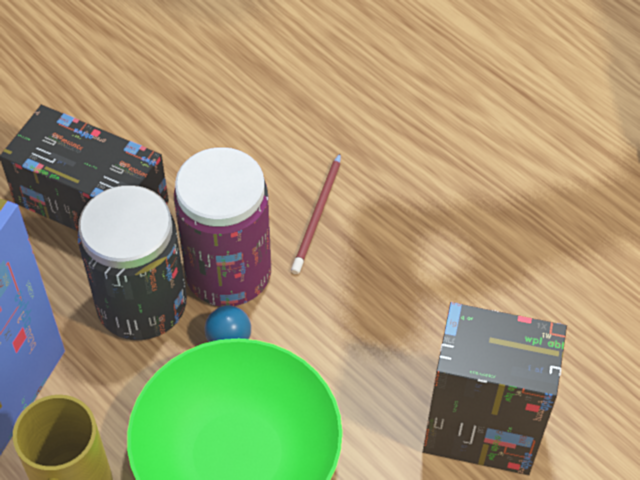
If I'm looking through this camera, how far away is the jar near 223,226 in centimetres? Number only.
110.5
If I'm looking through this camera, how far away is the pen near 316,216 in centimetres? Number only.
126.2
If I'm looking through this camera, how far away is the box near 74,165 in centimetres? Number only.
120.7
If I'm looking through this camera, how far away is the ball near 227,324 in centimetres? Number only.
115.5
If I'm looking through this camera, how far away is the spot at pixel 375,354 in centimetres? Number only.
118.7
